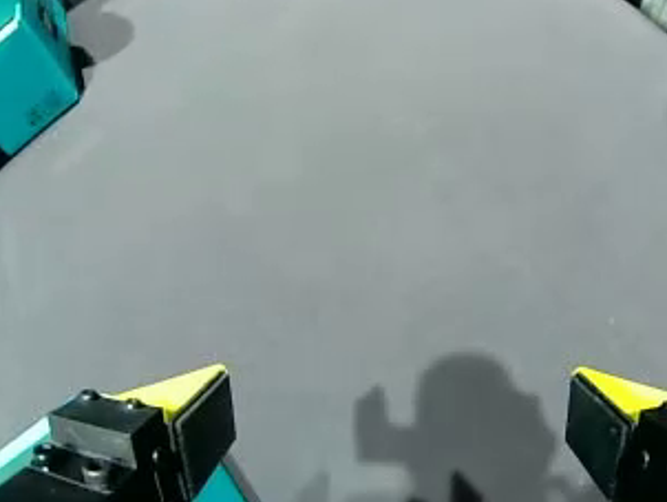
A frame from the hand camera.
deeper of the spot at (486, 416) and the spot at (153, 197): the spot at (153, 197)
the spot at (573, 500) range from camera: 271 mm
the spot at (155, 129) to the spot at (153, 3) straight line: 238 mm
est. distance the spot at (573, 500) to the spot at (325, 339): 222 mm
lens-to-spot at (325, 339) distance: 350 mm
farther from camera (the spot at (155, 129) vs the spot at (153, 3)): the spot at (153, 3)
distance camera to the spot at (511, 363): 317 mm
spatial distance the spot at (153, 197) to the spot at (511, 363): 347 mm
